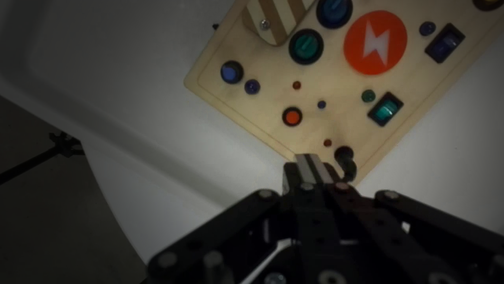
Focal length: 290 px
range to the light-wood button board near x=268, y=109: 8.0 inches
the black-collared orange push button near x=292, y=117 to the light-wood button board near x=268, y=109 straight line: 0.7 inches
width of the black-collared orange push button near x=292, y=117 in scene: 0.5 inches
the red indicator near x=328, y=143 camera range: 8.2 inches
